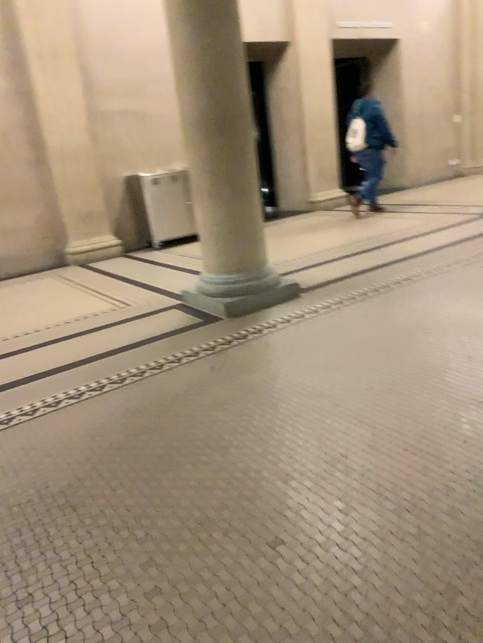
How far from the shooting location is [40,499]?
6.85ft

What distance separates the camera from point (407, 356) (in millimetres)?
2883

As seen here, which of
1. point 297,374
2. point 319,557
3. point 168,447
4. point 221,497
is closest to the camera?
point 319,557

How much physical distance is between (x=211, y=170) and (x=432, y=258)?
217cm

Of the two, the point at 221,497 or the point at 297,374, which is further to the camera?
the point at 297,374

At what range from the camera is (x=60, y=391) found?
3080mm

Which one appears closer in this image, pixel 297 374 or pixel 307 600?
pixel 307 600

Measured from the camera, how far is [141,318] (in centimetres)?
420

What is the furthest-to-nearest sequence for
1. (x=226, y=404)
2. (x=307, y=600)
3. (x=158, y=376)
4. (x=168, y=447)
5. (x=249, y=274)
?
(x=249, y=274), (x=158, y=376), (x=226, y=404), (x=168, y=447), (x=307, y=600)

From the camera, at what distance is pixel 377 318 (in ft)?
11.5

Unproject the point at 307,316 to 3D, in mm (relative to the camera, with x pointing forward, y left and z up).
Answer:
(3727, -463, -14)

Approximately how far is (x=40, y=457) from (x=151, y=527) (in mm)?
827

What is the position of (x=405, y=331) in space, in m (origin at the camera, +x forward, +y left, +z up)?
(3.24, -0.99, -0.10)

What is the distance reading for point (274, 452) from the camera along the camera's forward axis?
2.18 meters

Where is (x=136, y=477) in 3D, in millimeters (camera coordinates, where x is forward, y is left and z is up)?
(2145, 418, -653)

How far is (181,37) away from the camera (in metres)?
3.67

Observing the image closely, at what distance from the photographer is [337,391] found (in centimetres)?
260

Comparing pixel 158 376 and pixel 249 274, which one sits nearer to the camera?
pixel 158 376

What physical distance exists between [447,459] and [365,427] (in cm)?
38

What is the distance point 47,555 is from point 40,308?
3435 millimetres

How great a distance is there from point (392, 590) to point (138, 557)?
30.8 inches

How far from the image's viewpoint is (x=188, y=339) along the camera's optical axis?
3.62 m

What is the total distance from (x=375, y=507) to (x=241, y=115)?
308cm
